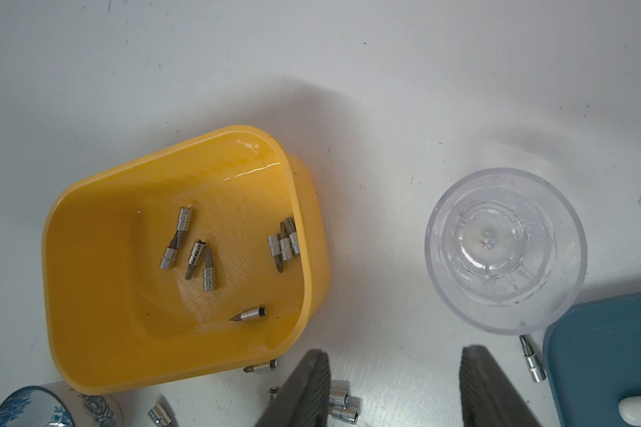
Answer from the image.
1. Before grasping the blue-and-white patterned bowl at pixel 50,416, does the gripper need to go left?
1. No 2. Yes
2.
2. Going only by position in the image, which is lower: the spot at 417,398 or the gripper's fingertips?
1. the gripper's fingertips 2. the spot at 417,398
2.
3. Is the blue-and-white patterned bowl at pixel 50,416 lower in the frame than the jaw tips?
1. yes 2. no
1.
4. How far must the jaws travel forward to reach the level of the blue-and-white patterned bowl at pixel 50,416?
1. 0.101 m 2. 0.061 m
1.
